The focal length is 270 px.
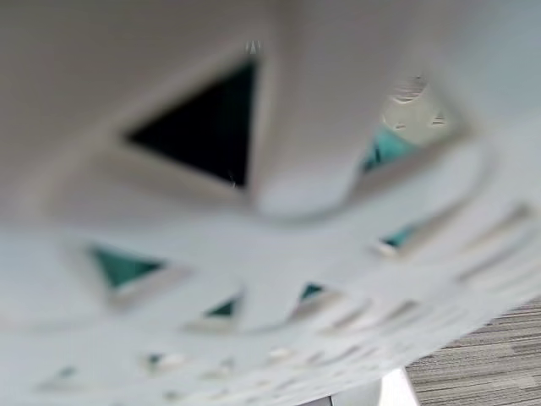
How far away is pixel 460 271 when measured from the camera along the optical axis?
0.292ft

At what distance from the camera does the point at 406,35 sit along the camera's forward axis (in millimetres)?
41

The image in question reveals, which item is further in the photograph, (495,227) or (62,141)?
(495,227)

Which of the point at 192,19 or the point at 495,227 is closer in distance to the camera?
the point at 192,19

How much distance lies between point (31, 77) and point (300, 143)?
0.140ft

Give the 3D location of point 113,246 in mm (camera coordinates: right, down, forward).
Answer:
(-30, 6, 56)

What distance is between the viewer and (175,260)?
5.9cm

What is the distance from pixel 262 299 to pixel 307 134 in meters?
0.033

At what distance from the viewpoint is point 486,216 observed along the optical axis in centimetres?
6.2

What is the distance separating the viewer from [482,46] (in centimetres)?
4.5

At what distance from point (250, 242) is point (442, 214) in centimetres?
4.4

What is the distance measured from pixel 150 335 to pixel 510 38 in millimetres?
84

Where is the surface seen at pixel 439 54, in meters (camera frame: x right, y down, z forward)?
(0.030, -0.027, 0.045)

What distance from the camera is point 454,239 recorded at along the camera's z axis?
0.071m

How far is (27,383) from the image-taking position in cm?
6.1

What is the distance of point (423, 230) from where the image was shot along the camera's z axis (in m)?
0.060

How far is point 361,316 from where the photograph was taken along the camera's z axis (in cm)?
7.4

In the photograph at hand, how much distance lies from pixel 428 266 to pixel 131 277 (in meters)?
0.077

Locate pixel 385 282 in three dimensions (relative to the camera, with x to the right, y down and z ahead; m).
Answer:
(0.032, 0.017, 0.068)
